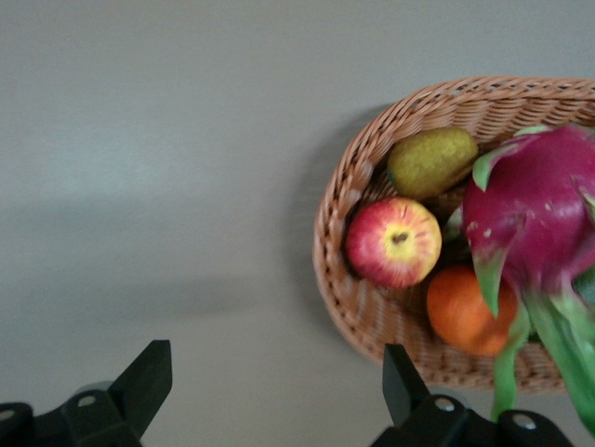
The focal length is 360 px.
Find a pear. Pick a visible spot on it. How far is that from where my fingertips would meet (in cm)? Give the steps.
Where the fingertips would meet: pixel (277, 363), depth ~ 16.4 cm
Pear: pixel (431, 160), depth ~ 26.2 cm
Ahead = object depth - fingertip depth = 26.2 - 16.4 = 9.8 cm
Right of the fingertips ~ 10.6 cm
Down from the fingertips ~ -11.1 cm
Total distance = sqrt(ahead**2 + right**2 + down**2) = sqrt(9.8**2 + 10.6**2 + (-11.1)**2) = 18.2 cm
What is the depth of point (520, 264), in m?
0.242
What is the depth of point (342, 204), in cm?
27.1
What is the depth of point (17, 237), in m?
0.336
